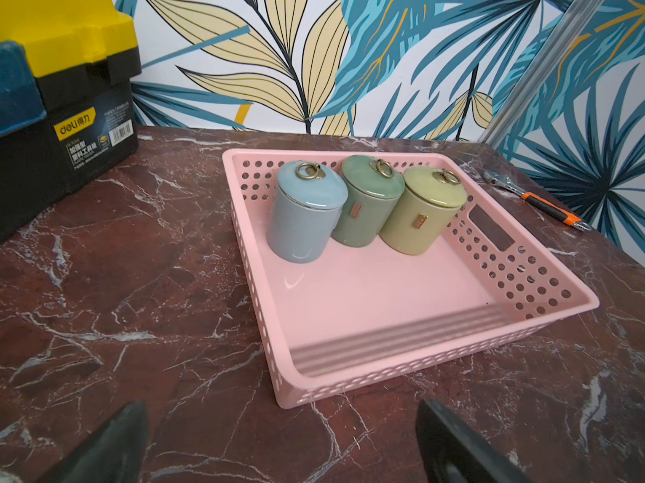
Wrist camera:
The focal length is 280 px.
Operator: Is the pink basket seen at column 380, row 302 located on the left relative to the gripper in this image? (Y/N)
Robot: N
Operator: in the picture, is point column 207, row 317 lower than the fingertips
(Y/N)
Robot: N.
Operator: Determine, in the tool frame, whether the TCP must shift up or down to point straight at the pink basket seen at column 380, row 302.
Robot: Down.
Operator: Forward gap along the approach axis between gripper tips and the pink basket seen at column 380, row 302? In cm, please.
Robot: Roughly 20.8 centimeters.
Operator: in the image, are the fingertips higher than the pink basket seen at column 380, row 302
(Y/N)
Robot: N.
